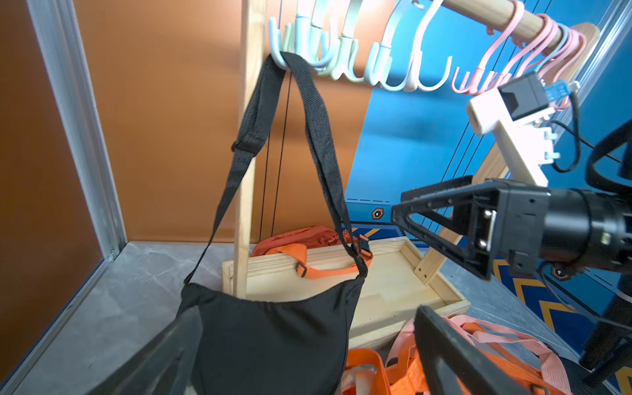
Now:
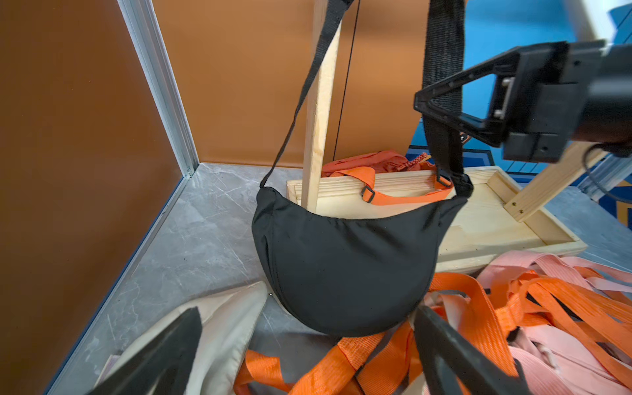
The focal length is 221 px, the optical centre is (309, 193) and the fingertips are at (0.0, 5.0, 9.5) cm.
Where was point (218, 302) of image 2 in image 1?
out of view
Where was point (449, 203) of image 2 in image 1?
[352, 283]
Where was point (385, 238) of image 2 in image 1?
[306, 319]
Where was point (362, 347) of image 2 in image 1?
out of view
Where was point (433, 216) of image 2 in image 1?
[341, 295]
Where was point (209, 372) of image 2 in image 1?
out of view
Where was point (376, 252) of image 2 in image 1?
[300, 334]
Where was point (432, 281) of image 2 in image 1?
[346, 359]
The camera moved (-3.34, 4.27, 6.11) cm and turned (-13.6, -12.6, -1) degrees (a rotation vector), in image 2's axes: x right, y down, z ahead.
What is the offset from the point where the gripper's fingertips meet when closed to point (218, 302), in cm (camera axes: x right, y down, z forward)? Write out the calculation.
In image 1: out of view, so can't triangulate
Depth by eye ≈ 30.7 cm
Right of the camera ≈ -12.6 cm
Down from the camera ≈ 14.1 cm
Offset = (right, down, depth) − fingertips = (-12.6, 14.1, 30.7) − (0.0, 5.0, 9.5) = (-12.6, 9.1, 21.2) cm
Would closing now pinch that exact spot? no
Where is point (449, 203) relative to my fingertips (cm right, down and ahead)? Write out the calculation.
In image 1: (352, 283)
Lens distortion: small
With the camera's turn undone = (352, 283) rotated by (13.6, 12.6, 1) degrees = (400, 231)
Disparity in x = 400 − 449 = -49 px
Pixels from centre = 400 − 309 = 91 px
Depth = (focal length × move right − pixels from centre × move ahead) ÷ disparity = (221 × (-3.34) − 91 × 6.11) ÷ (-49) = (-738.14 − 556.01) ÷ (-49) = -1294.15 ÷ (-49) = 26.4 cm
Right of the camera = (x − centre x) × depth ÷ focal length = (449 − 309) × 26.4 ÷ 221 = 16.7 cm
Down from the camera = (y − centre y) × depth ÷ focal length = (203 − 193) × 26.4 ÷ 221 = 1.2 cm
Offset = (right, down, depth) − fingertips = (16.7, 1.2, 26.4) − (0.0, 5.0, 9.5) = (16.7, -3.8, 16.9) cm
Would closing now pinch that exact spot? no
